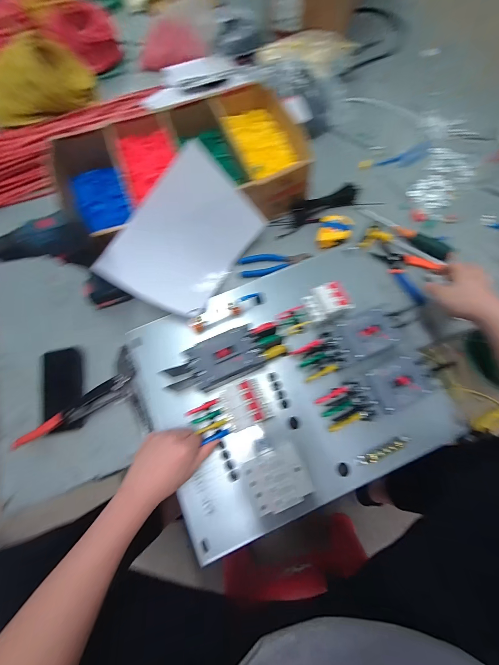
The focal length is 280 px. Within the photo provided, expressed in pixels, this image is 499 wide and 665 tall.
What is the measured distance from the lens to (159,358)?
1.780ft

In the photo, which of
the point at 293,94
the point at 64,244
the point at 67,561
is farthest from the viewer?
the point at 293,94

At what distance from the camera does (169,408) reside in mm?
507

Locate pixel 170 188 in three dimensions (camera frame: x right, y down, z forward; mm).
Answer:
(-149, -269, 523)

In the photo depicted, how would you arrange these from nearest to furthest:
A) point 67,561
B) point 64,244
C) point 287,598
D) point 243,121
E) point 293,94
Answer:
point 67,561 → point 64,244 → point 287,598 → point 243,121 → point 293,94

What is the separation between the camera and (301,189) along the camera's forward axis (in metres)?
0.63

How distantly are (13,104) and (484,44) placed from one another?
146.2 centimetres

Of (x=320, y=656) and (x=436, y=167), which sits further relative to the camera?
(x=436, y=167)

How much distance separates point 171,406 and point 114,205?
49.3 centimetres

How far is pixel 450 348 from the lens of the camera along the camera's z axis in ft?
3.12

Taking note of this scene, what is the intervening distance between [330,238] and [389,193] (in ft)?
0.71

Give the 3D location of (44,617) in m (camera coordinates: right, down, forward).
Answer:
(-0.221, 0.308, 0.285)

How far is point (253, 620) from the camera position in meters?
0.52

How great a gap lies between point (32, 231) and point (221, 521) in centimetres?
54.1

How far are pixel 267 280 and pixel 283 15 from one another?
0.97m

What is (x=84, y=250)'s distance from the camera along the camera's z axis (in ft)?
1.59

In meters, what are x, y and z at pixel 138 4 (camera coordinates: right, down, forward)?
(-0.409, -1.203, 1.043)

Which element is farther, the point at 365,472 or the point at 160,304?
the point at 160,304

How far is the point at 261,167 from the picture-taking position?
621 mm

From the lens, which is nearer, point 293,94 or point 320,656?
point 320,656

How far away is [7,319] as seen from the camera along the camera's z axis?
1.924 ft

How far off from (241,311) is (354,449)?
327 millimetres

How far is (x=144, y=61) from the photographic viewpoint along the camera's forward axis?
2.964ft
